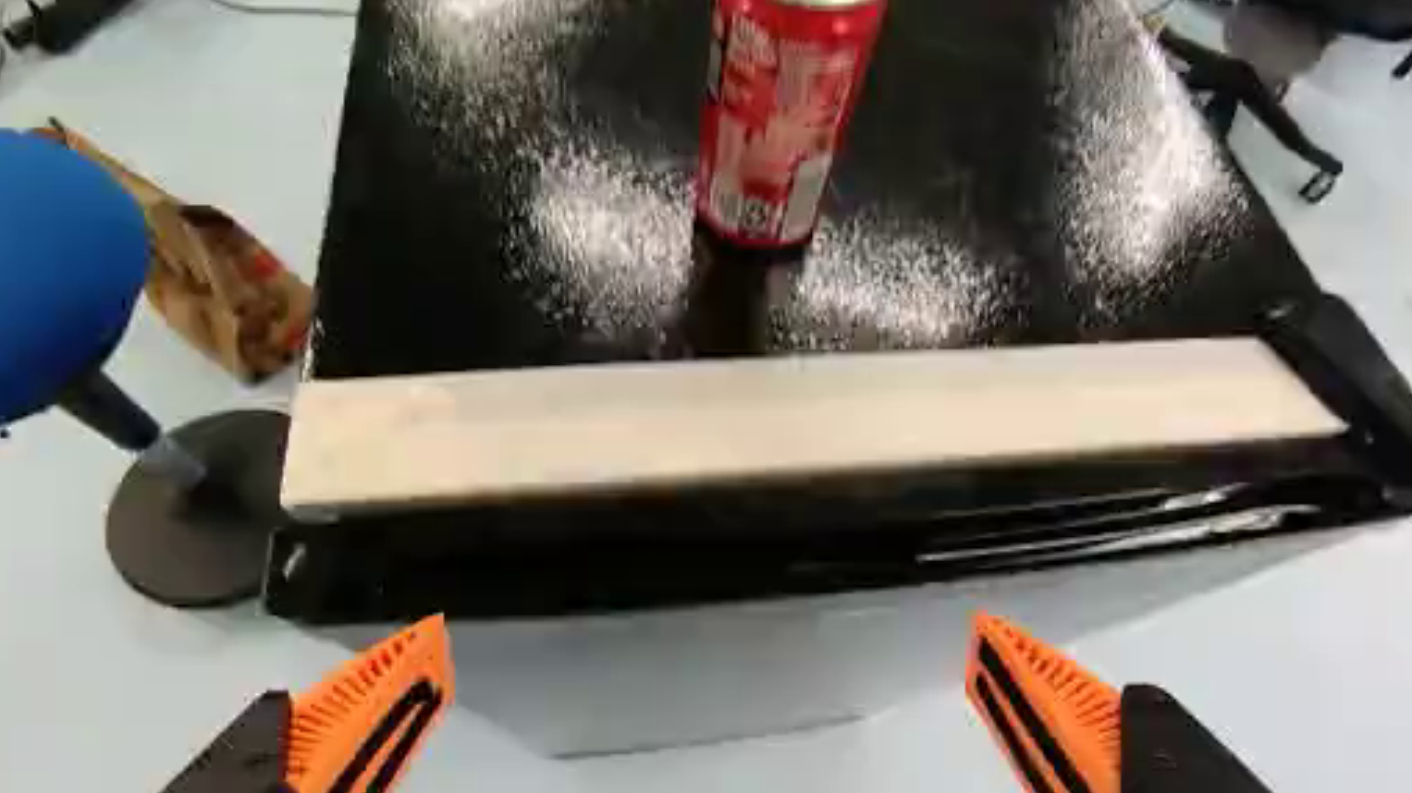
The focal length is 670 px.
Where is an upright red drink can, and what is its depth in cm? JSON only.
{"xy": [791, 81], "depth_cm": 23.3}
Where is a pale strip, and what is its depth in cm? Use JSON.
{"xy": [786, 425], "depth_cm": 25.8}
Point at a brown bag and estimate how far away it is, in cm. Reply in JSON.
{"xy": [206, 273], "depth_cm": 92.9}
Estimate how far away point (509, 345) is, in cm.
26.6
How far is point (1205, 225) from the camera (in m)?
0.34
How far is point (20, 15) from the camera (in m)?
1.50
